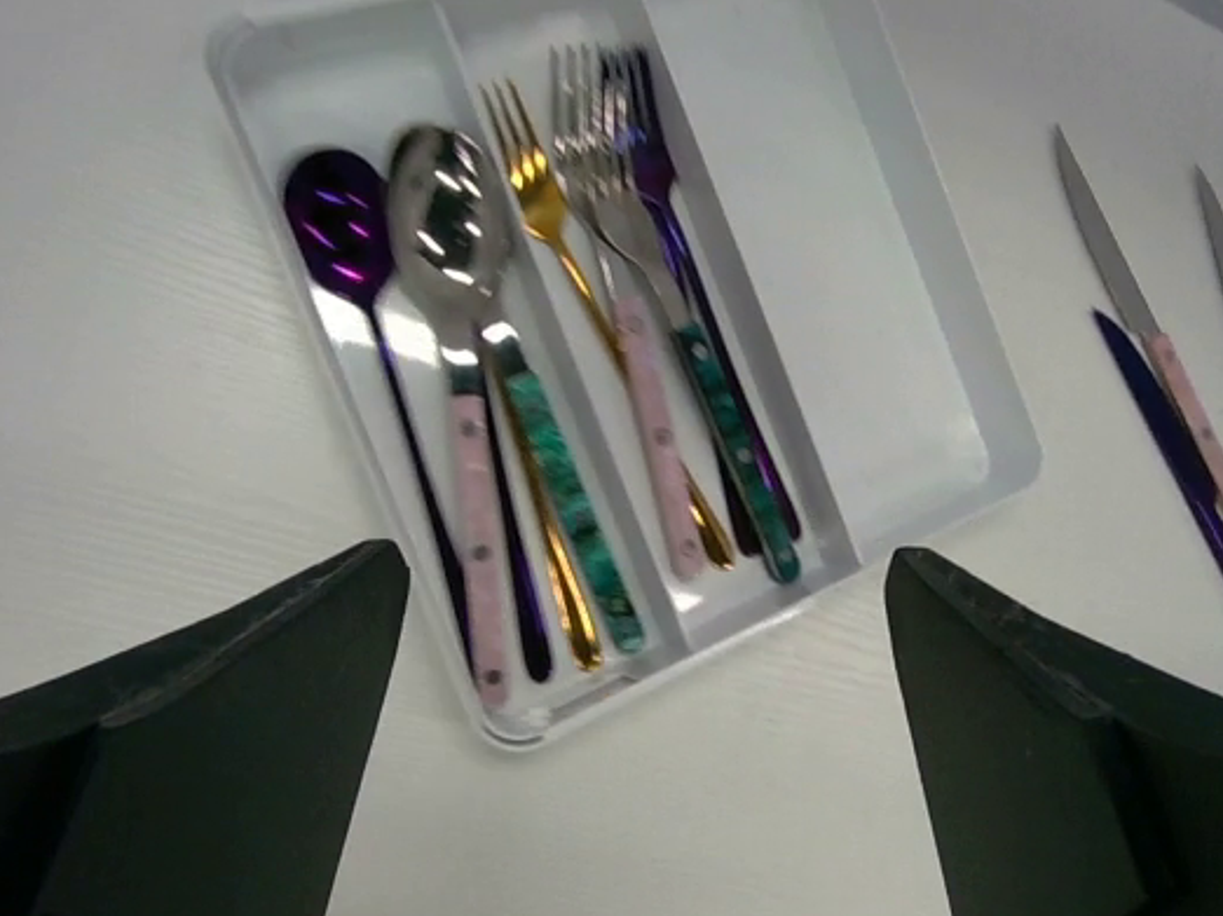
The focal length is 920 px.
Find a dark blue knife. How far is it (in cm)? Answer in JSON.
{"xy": [1174, 446], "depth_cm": 46.7}
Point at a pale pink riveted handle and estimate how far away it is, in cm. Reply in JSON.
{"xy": [1160, 350], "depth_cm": 46.7}
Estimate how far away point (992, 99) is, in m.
0.452
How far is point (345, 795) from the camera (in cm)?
12.7
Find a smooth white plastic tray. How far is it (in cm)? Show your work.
Location: (863, 340)
Opposite edges: (341, 399), (938, 176)
Size in the image = sqrt((938 - 341)**2 + (399 - 176)**2) = 637 px
Actual size ~ 26.7 cm
Depth = focal length * actual size / size in the image = 920 * 26.7 / 637 = 38.6 cm
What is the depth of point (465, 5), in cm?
34.3
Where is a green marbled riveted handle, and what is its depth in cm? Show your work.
Location: (732, 434)
Opposite edges: (688, 327), (791, 581)
Size in the image = sqrt((791 - 688)**2 + (581 - 327)**2) = 274 px
Actual size ~ 11.3 cm
Depth = focal length * actual size / size in the image = 920 * 11.3 / 274 = 37.9 cm
